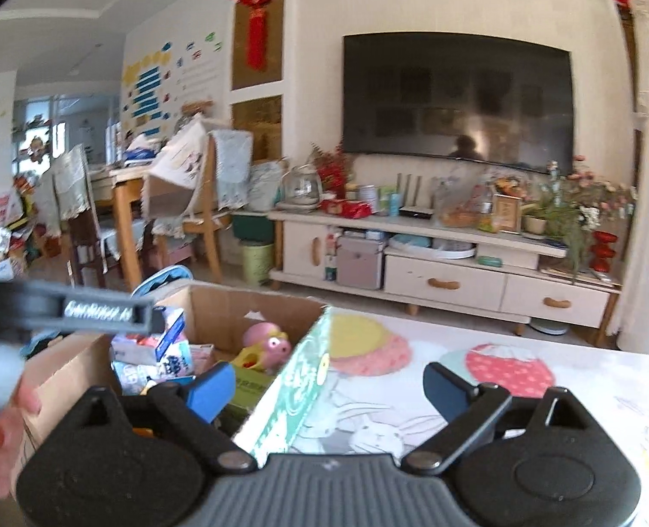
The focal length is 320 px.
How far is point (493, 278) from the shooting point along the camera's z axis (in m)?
1.16

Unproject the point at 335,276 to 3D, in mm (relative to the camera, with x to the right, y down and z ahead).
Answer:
(48, 60, 1445)

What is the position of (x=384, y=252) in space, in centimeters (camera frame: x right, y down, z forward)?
(24.9, -4.6, 131.3)

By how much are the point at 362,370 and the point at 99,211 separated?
5.848ft

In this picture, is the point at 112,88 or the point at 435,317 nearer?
the point at 435,317

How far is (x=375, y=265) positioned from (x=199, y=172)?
94.4 cm

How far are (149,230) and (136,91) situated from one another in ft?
4.83

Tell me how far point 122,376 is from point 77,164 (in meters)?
1.41

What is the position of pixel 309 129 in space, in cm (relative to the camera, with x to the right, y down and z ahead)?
(-8.1, -72.9, 162.7)

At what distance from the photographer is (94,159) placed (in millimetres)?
3493

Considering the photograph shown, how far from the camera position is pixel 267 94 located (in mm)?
1659

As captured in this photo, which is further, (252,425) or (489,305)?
(489,305)

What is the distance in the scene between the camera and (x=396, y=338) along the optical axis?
1.491ft

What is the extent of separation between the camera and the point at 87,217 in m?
1.22

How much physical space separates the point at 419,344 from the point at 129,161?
5.127 feet

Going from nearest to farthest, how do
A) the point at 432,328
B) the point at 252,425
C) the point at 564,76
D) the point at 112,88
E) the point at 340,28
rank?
1. the point at 252,425
2. the point at 432,328
3. the point at 564,76
4. the point at 340,28
5. the point at 112,88

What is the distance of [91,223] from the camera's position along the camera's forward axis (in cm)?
123.4

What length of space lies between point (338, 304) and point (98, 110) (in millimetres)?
4391

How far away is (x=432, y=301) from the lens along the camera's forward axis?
1.28 meters

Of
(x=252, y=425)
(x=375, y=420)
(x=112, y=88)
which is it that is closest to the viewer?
(x=252, y=425)

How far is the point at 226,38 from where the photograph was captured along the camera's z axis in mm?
1644

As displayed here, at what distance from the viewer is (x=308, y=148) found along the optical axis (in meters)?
1.66

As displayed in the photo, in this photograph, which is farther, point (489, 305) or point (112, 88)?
point (112, 88)
